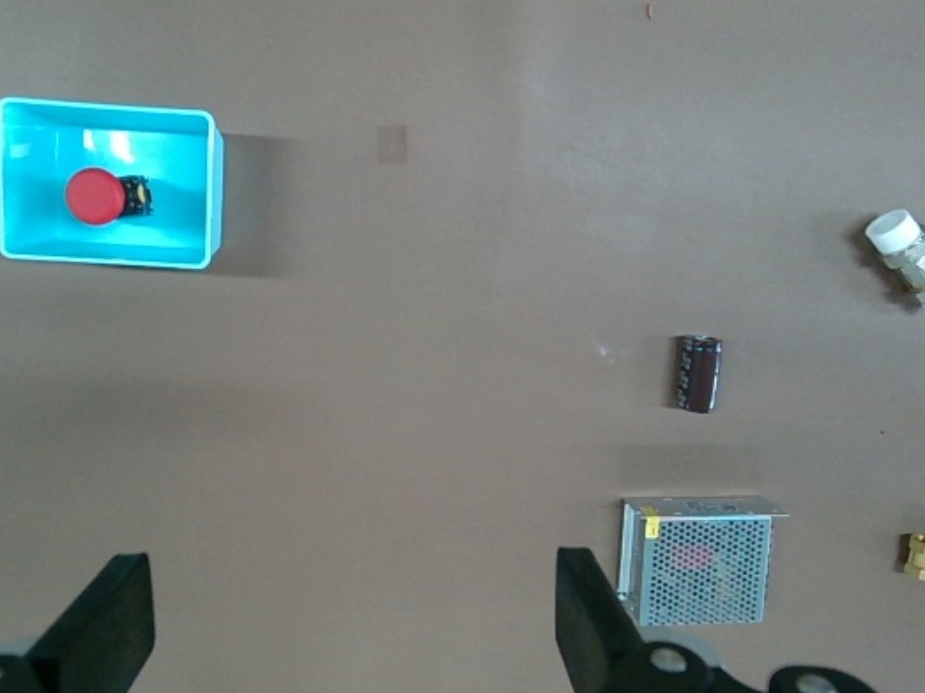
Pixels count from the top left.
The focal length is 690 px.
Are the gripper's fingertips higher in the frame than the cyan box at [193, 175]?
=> no
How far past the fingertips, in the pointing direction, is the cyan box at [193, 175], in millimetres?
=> approximately 384 mm
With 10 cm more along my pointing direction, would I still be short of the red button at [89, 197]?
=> yes
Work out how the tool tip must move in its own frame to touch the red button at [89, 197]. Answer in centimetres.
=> 19.9 cm to the left, 11.0 cm up, 30.2 cm forward
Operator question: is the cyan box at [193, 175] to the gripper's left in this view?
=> yes
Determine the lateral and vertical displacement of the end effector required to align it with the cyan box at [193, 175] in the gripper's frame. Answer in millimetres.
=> 153 mm to the left, 133 mm up
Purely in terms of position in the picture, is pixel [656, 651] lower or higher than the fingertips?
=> lower
